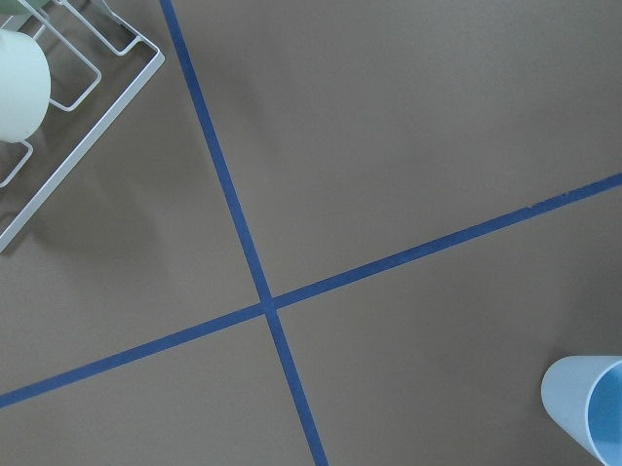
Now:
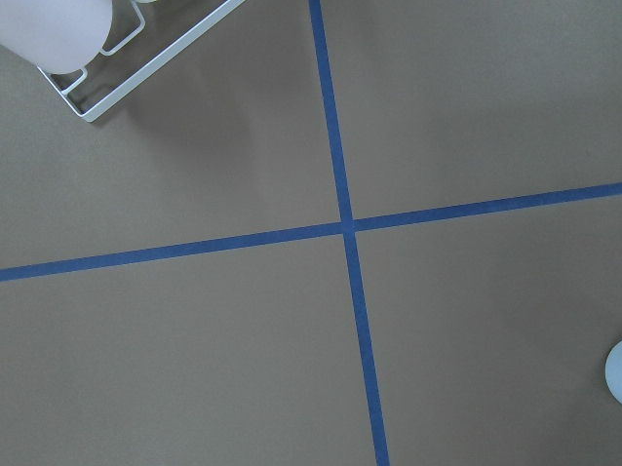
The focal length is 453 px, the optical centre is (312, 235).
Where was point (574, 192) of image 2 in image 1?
[479, 228]
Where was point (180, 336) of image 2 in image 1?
[125, 449]
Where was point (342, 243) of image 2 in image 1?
[266, 323]
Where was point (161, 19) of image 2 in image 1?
[50, 137]
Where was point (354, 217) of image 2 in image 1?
[273, 295]
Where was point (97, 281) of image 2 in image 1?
[33, 410]
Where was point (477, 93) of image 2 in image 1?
[367, 150]
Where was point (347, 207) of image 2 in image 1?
[264, 286]
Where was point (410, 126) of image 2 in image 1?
[310, 195]
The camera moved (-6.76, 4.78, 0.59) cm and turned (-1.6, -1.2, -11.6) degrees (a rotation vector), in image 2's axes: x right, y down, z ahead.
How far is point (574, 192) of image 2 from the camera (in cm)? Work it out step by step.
Same point in image 1: (479, 228)
Lens distortion: small
With the camera's turn undone = (479, 228) rotated by (1.6, 1.2, 11.6) degrees = (489, 250)
Shift in x = 489 - 574 = -85 px
Pixels from centre = 489 - 312 = 177 px
Depth = (focal length · move right - pixels from centre · move ahead) / shift = (453 · (-6.76) - 177 · 0.59) / (-85) = (-3062.28 - 104.43) / (-85) = -3166.71 / (-85) = 37.3 cm
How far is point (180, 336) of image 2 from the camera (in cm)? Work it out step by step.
Same point in image 1: (125, 449)
Lens distortion: small
With the camera's turn undone = (125, 449) rotated by (1.6, 1.2, 11.6) degrees = (101, 392)
Shift in x = 101 - 180 = -79 px
Pixels from centre = 101 - 312 = -211 px
Depth = (focal length · move right - pixels from centre · move ahead) / shift = (453 · (-6.76) - (-211) · 0.59) / (-79) = (-3062.28 - (-124.49)) / (-79) = -2937.79 / (-79) = 37.2 cm
